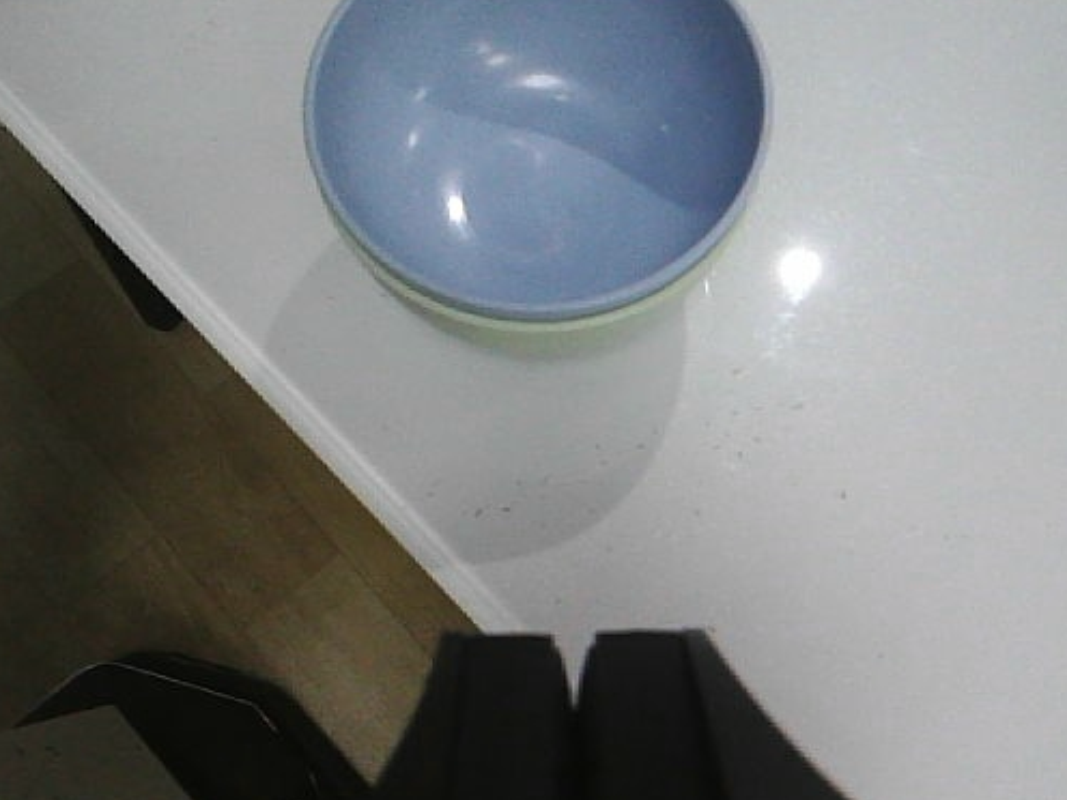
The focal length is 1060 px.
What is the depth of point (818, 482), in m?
0.337
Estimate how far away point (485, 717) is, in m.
0.094
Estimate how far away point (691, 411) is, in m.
0.346
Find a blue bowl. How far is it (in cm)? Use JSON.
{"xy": [534, 108], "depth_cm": 36.3}
